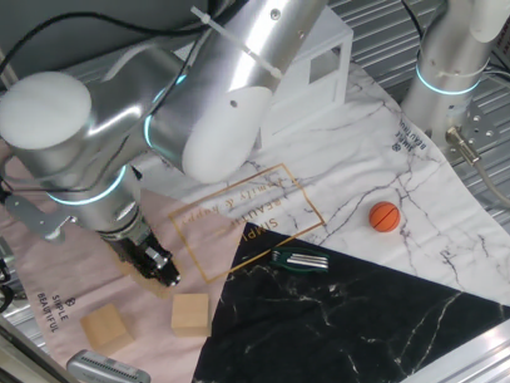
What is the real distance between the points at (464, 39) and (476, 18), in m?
0.06
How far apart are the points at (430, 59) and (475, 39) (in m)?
0.10
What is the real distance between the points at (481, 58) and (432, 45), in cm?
8.8
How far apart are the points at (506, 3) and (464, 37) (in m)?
0.08
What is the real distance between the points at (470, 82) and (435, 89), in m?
0.06
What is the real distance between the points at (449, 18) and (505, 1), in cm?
9.4
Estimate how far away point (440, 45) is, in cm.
100.4
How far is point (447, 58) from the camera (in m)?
1.01
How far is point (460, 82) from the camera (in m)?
1.05
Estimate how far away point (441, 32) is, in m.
0.99
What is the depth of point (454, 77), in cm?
104.1
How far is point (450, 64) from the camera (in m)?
1.02
